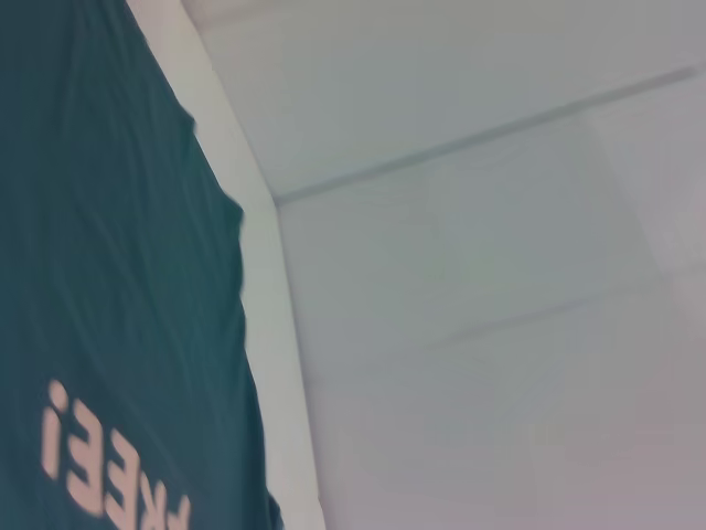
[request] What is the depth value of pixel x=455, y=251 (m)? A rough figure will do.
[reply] 1.15
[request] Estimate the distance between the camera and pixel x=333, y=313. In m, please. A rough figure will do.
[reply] 1.14
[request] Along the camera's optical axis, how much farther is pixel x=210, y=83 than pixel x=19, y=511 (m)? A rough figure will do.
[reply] 0.69
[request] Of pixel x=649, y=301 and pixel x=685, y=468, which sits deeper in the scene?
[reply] pixel x=649, y=301
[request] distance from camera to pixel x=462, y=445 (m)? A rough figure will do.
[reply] 0.97
